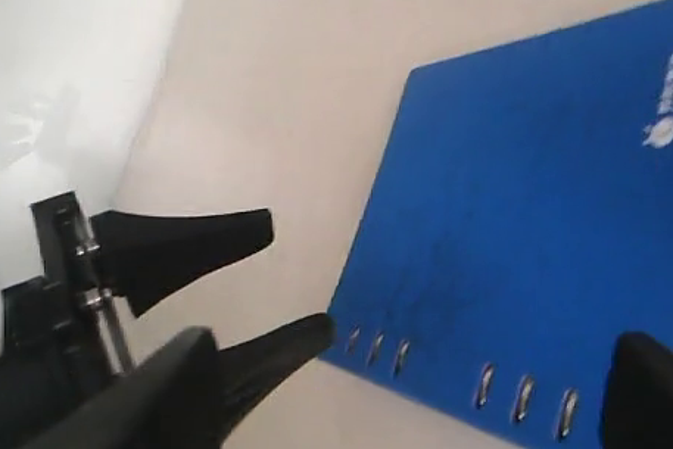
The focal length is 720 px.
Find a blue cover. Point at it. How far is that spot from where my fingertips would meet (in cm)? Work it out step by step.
Where the fingertips would meet: pixel (414, 379), depth ≈ 12.0 cm
Blue cover: pixel (555, 205), depth ≈ 26.1 cm
Ahead = object depth - fingertip depth = 26.1 - 12.0 = 14.1 cm
Right of the fingertips ≈ 5.0 cm
Down from the fingertips ≈ -2.5 cm
Distance = √(ahead² + right² + down²) = √(14.1² + 5.0² + (-2.5)²) = 15.2 cm
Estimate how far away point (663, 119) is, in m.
0.234
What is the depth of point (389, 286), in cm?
33.4
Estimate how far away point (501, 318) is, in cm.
26.5
